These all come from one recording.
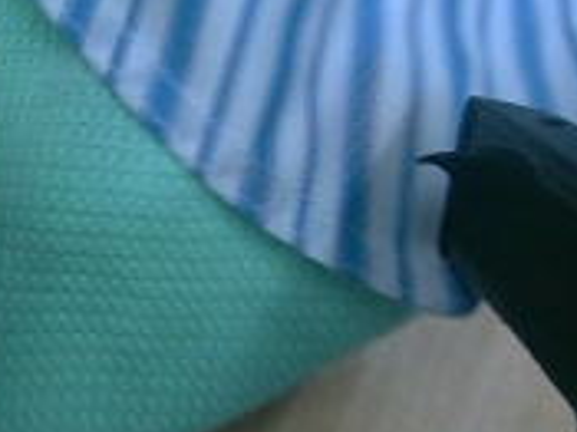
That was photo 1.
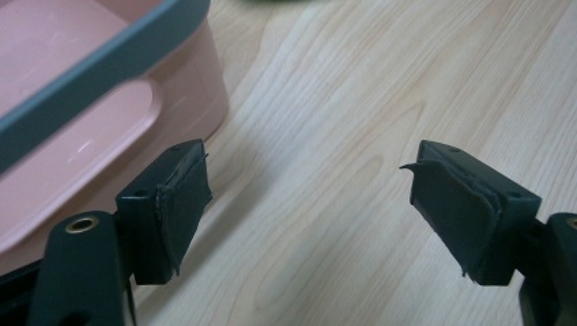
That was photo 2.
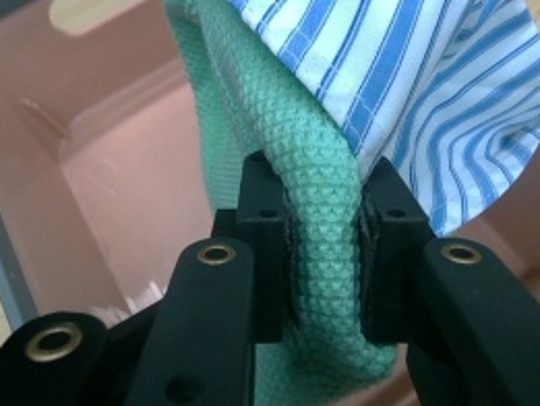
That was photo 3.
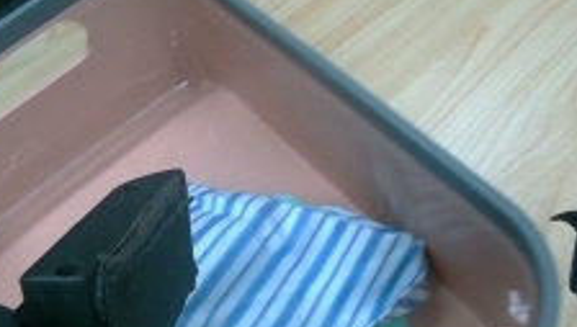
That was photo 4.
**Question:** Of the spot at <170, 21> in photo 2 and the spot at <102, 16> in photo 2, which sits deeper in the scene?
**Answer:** the spot at <102, 16> in photo 2

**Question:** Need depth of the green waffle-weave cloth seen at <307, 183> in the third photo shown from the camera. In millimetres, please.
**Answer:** approximately 91 mm

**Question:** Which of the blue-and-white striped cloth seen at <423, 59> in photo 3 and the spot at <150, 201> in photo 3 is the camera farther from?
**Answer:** the spot at <150, 201> in photo 3

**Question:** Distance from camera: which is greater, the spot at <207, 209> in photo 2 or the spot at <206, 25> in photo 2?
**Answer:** the spot at <207, 209> in photo 2

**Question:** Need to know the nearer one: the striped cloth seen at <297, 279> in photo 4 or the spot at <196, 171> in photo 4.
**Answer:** the striped cloth seen at <297, 279> in photo 4

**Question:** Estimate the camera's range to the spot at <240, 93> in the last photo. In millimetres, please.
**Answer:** approximately 326 mm

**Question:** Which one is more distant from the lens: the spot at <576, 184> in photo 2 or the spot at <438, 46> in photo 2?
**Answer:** the spot at <438, 46> in photo 2

